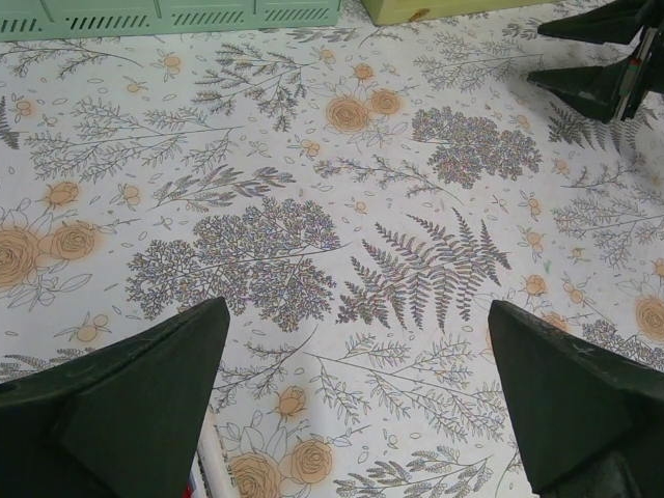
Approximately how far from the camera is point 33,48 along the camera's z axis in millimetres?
378

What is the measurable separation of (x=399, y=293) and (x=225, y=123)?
0.657 feet

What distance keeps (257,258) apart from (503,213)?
217 millimetres

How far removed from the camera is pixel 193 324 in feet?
0.399

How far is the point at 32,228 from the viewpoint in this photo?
0.320 metres

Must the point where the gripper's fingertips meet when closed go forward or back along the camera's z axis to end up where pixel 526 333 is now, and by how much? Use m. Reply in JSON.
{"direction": "back", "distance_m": 0.036}

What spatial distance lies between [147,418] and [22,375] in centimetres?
24.4

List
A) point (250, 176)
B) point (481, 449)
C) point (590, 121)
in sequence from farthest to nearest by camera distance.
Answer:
point (590, 121) > point (250, 176) > point (481, 449)

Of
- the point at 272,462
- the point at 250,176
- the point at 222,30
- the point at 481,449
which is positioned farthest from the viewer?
the point at 222,30

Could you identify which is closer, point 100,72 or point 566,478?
point 566,478

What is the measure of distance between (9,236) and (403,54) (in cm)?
36.7

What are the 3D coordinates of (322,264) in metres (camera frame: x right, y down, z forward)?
(-0.007, 0.012, 0.342)

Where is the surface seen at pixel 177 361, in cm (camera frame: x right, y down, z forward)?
(-3.8, 2.8, 11.2)

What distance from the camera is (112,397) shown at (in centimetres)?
8.4

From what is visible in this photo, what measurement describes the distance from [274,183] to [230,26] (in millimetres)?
165

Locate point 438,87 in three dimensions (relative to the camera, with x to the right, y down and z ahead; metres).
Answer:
(0.105, -0.159, 0.434)

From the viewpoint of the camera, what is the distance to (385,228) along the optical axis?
36.2 centimetres

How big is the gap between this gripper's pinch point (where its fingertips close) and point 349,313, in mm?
183

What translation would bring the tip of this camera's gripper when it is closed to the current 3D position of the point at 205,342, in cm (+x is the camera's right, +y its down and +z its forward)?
(-4.5, 0.7, -1.7)

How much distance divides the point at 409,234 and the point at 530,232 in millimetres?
115

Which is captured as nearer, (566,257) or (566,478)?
(566,478)

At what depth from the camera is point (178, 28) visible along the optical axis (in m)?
0.403

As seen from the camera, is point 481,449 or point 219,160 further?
point 219,160

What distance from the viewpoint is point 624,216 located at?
0.408 m

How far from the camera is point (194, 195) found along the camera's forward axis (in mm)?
349

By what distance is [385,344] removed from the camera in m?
0.324

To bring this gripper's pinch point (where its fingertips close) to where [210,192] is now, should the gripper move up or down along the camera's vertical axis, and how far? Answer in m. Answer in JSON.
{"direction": "up", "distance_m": 0.064}
